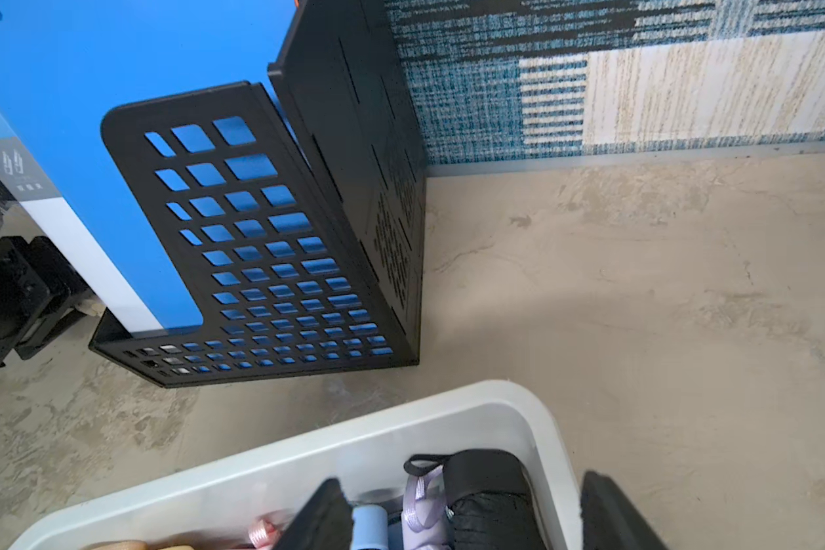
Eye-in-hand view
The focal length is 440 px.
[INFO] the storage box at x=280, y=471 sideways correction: 3.9 inches left
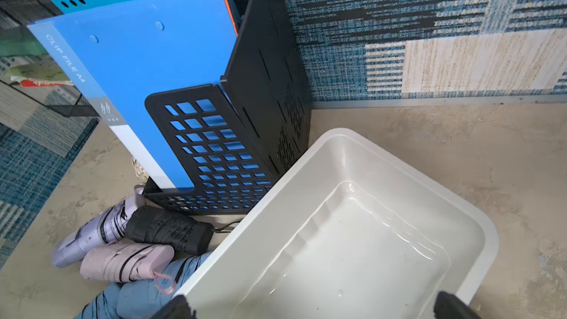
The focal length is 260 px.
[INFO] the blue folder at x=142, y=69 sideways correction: 8.0 inches left
